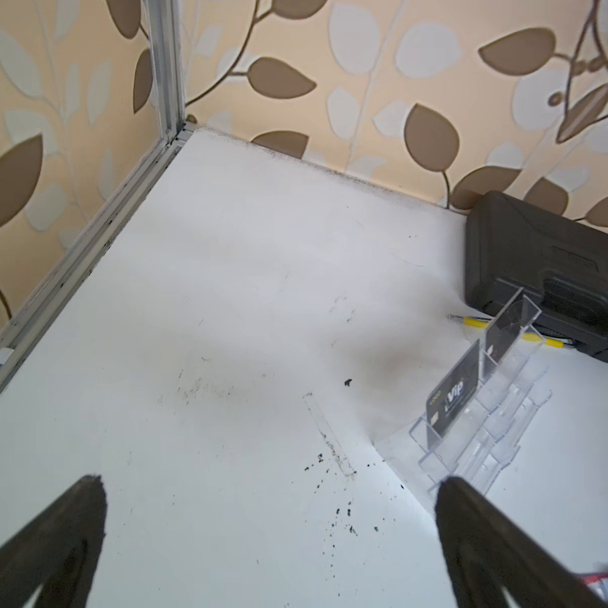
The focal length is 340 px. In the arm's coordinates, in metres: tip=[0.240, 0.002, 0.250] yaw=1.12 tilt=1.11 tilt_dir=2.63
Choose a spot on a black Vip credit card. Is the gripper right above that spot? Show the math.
Black Vip credit card: pixel (455, 389)
Where the gripper would land: (238, 544)
Gap right in the picture ≈ 0.175 m
Gap up in the picture ≈ 0.100 m
Picture right, in the arm's axes = (cos(yaw), sin(yaw)) = (cos(1.12), sin(1.12)) = (0.436, 0.900)
Picture up, in the arm's axes = (-sin(yaw), cos(yaw)) = (-0.900, 0.436)
Move = gap right * picture right + gap up * picture up = 0.175 * (0.436, 0.900) + 0.100 * (-0.900, 0.436) = (-0.014, 0.201) m
Goal = tip + move = (0.240, 0.002) + (-0.014, 0.201) = (0.226, 0.203) m
Distance to move = sqrt((-0.014)^2 + 0.201^2) = 0.201 m
Lined up (within 0.02 m)? 0.201 >= 0.02, so no
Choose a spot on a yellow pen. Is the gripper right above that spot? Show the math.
Yellow pen: pixel (468, 321)
Where the gripper would land: (238, 544)
Gap right in the picture ≈ 0.292 m
Gap up in the picture ≈ 0.232 m
Picture right, in the arm's axes = (cos(yaw), sin(yaw)) = (cos(1.12), sin(1.12)) = (0.436, 0.900)
Picture up, in the arm's axes = (-sin(yaw), cos(yaw)) = (-0.900, 0.436)
Move = gap right * picture right + gap up * picture up = 0.292 * (0.436, 0.900) + 0.232 * (-0.900, 0.436) = (-0.081, 0.364) m
Goal = tip + move = (0.240, 0.002) + (-0.081, 0.364) = (0.159, 0.366) m
Distance to move = sqrt((-0.081)^2 + 0.364^2) = 0.373 m
Lined up (within 0.02 m)? 0.373 >= 0.02, so no
